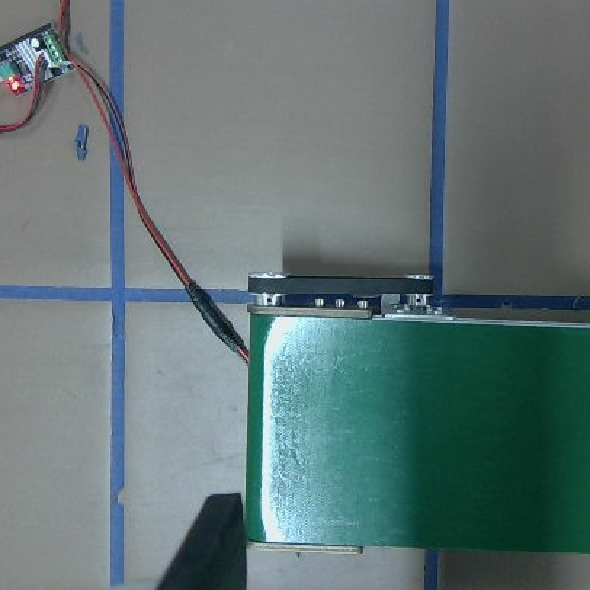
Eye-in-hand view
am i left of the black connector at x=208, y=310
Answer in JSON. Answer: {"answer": false}
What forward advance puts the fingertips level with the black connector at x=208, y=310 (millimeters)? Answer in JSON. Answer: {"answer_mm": 343}
